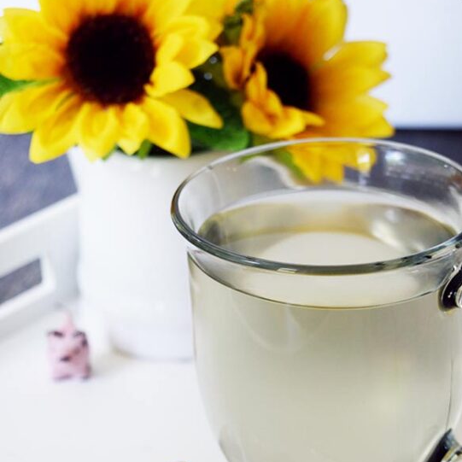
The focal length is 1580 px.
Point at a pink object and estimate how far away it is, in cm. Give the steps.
Location: (68, 352)
Endpoints: (67, 314), (71, 377)
Apparent span = sqrt((71 - 67)^2 + (377 - 314)^2) = 63 px
Real span: about 2.6 cm
Depth = focal length * real span / apparent span = 1580 * 2.6 / 63 = 65.2 cm
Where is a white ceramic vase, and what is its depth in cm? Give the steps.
Location: (136, 251)
Endpoints: (121, 154), (151, 358)
Apparent span = sqrt((151 - 121)^2 + (358 - 154)^2) = 206 px
Real span: about 8.8 cm
Depth = focal length * real span / apparent span = 1580 * 8.8 / 206 = 67.5 cm
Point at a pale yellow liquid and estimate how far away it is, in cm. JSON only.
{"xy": [324, 362], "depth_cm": 49.7}
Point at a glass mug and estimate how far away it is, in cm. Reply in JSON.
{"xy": [347, 355], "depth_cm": 49.5}
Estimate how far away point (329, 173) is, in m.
0.579
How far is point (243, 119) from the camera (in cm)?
62.5
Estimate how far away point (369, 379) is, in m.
0.499
